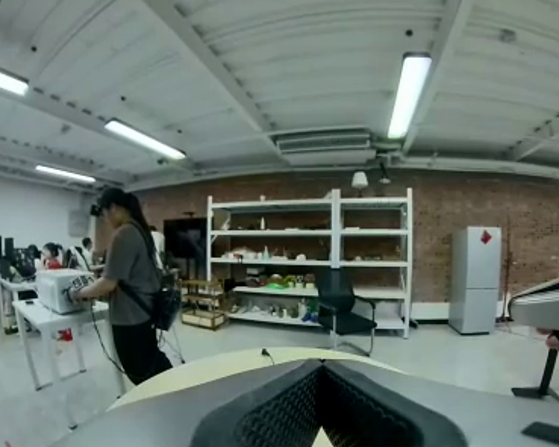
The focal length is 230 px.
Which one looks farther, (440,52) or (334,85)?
(334,85)

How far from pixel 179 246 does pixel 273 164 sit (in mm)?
2226

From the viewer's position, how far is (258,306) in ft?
11.093

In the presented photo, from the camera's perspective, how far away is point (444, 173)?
3.068 meters

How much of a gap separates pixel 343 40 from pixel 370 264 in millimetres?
2447

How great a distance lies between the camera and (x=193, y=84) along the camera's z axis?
2216mm

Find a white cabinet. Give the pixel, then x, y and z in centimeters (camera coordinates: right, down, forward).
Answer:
(476, 276), at (256.5, 65.2, 228.3)

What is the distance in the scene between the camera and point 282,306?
324.2 cm

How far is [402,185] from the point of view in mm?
3270

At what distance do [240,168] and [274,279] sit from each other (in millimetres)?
2070

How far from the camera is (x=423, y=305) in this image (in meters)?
2.918

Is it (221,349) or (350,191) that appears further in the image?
(350,191)

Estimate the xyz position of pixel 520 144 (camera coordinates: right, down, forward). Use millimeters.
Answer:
(3601, -1364, 2320)

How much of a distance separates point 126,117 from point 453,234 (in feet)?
15.965

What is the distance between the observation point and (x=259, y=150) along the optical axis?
3.808m

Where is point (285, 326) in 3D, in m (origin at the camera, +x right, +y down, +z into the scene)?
(0.059, 1.481, 3.102)

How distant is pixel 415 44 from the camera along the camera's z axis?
143.6 cm

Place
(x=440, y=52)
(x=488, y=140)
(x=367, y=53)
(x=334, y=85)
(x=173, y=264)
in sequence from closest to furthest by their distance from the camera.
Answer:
(x=440, y=52) < (x=367, y=53) < (x=334, y=85) < (x=488, y=140) < (x=173, y=264)
